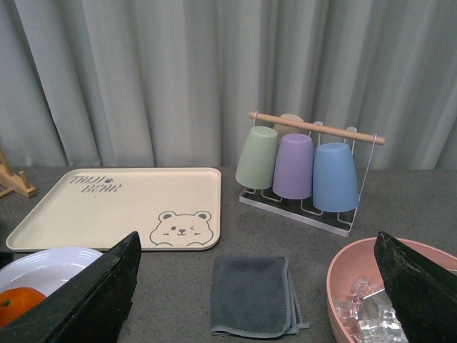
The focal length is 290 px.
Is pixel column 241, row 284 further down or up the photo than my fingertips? down
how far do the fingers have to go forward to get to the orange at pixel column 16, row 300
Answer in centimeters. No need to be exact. 14 cm
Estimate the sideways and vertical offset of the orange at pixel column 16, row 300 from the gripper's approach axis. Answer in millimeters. 264 mm left; 231 mm down
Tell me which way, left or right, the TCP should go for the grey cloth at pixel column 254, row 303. right
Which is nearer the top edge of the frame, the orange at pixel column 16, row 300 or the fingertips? the fingertips
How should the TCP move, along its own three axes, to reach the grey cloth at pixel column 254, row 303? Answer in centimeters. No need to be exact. 3 cm right; 28 cm down; 18 cm forward
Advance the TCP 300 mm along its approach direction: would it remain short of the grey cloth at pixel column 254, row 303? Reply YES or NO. NO
